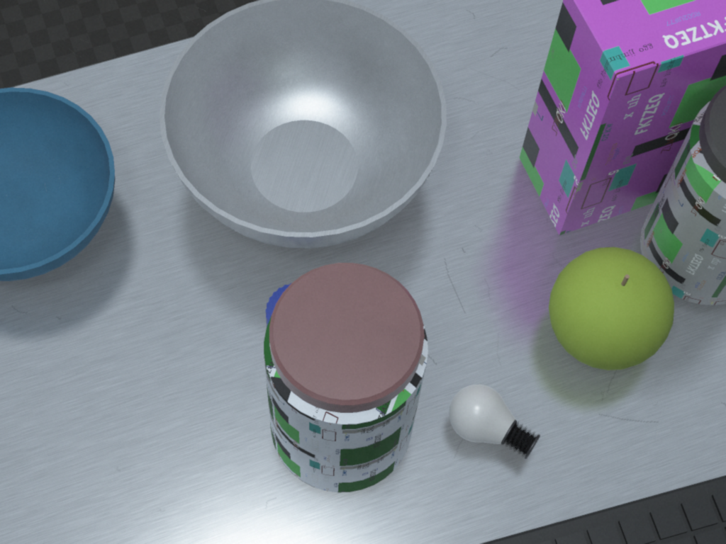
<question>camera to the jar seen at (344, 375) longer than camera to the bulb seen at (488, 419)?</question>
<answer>no</answer>
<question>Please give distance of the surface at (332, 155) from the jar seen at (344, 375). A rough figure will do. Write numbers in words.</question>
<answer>two hundred fifty millimetres</answer>
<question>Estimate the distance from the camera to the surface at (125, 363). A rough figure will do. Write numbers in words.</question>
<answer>seven hundred seventy-five millimetres</answer>
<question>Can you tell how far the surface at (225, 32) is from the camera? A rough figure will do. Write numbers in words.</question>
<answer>eight hundred eleven millimetres</answer>
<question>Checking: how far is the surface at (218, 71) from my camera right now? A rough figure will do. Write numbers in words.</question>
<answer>eight hundred twenty-three millimetres</answer>
